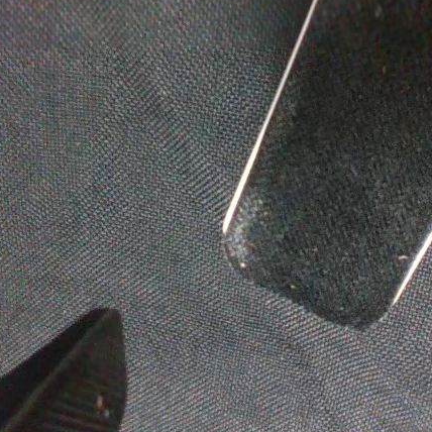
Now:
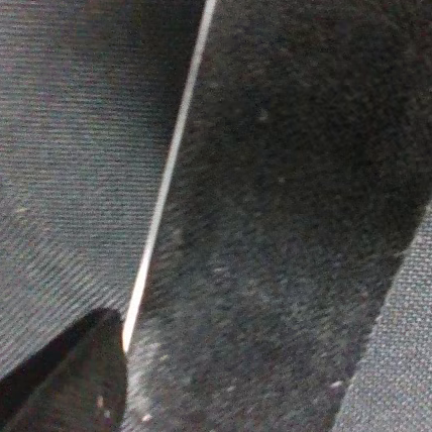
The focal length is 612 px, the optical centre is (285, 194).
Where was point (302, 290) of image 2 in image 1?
[386, 169]
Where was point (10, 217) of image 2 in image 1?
[154, 98]
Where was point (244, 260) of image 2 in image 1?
[343, 136]
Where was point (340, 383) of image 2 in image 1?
[406, 257]
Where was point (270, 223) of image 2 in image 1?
[368, 106]
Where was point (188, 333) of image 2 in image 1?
[288, 195]
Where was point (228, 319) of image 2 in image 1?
[322, 187]
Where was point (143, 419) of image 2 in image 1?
[241, 265]
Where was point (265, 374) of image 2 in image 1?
[345, 241]
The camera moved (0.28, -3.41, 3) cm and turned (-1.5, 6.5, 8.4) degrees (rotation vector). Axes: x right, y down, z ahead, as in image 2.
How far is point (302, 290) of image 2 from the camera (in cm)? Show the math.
In image 1: (386, 169)
Lens distortion: small
With the camera's turn undone = (386, 169) rotated by (1.5, -6.5, -8.4) degrees = (310, 144)
Disparity in y = 144 - 290 = -146 px
Pixels from centre = 144 - 194 = -50 px
Depth = (focal length · move down - pixels from centre · move ahead) / disparity = (612 · (-3.41) - (-50) · 3) / (-146) = (-2086.92 - (-150)) / (-146) = -1936.92 / (-146) = 13.3 cm
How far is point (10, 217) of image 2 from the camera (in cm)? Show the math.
In image 1: (154, 98)
Lens distortion: small
With the camera's turn undone = (154, 98) rotated by (1.5, -6.5, -8.4) degrees = (64, 104)
Disparity in y = 104 - 217 = -113 px
Pixels from centre = 104 - 194 = -90 px
Depth = (focal length · move down - pixels from centre · move ahead) / disparity = (612 · (-3.41) - (-90) · 3) / (-113) = (-2086.92 - (-270)) / (-113) = -1816.92 / (-113) = 16.1 cm
